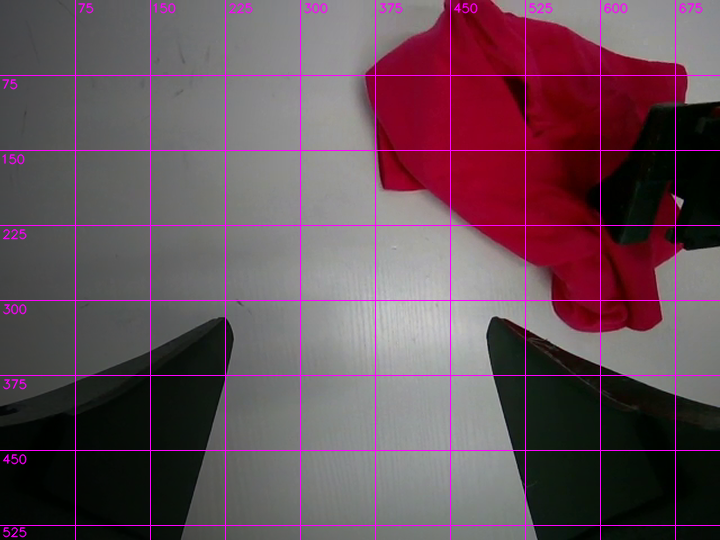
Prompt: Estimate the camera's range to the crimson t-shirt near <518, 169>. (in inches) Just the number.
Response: 13.9

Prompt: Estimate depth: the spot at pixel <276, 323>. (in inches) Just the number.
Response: 13.8

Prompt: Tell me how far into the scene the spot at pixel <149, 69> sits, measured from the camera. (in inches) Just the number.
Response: 13.7

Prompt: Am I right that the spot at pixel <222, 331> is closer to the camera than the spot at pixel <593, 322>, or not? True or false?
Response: true

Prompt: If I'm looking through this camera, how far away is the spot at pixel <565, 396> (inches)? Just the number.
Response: 3.7

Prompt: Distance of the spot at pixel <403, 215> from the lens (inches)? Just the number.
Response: 14.8

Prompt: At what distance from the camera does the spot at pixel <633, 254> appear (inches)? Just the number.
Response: 13.8

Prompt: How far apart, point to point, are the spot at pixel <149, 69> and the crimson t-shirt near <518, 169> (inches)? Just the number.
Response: 12.0

